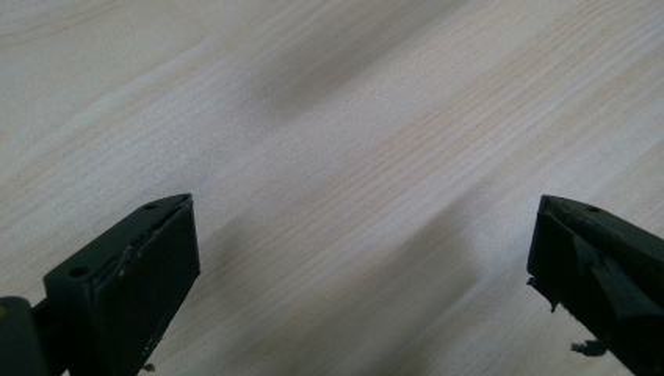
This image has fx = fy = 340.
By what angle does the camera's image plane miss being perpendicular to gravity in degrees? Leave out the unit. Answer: 9
